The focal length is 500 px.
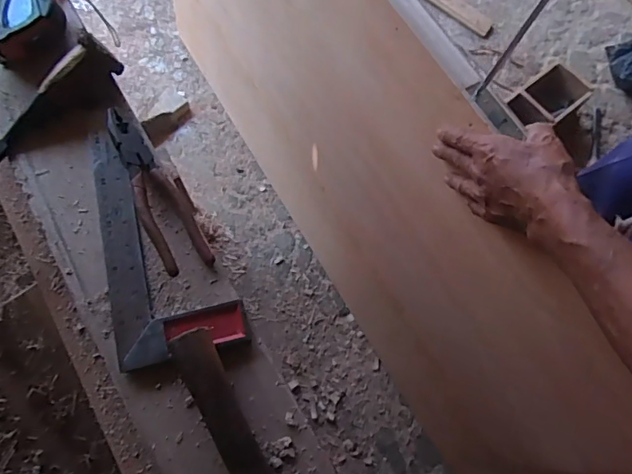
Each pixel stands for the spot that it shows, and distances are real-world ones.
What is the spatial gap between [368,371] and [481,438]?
337mm

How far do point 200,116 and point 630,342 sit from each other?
1.181 m

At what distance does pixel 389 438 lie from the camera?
109.9 centimetres

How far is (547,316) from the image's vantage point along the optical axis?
1.810 feet

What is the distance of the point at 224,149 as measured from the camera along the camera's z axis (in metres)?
1.316

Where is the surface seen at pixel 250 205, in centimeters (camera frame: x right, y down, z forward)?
(-16.5, -8.0, 127.0)

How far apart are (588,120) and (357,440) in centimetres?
103.2

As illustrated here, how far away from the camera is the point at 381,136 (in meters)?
0.705

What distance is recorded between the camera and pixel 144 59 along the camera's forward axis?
1386mm

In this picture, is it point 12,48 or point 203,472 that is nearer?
point 203,472

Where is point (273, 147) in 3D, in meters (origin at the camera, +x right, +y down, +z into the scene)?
(-0.094, -0.197, 1.100)

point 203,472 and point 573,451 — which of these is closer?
point 203,472

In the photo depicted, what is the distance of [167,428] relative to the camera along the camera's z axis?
1.495 feet

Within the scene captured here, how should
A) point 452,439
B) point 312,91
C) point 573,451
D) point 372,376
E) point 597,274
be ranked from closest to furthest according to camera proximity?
point 597,274
point 573,451
point 312,91
point 452,439
point 372,376

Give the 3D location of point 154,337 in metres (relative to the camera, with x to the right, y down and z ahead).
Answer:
(-0.151, 0.094, 0.469)

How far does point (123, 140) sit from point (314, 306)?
75.3 cm

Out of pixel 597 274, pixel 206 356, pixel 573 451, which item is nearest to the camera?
pixel 597 274

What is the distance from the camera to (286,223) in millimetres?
1255

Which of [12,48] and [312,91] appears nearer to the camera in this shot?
[12,48]

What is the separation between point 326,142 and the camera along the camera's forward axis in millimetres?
867

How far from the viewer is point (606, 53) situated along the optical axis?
141.8cm

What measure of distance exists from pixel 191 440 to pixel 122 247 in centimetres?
19.9

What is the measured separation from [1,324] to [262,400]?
374mm
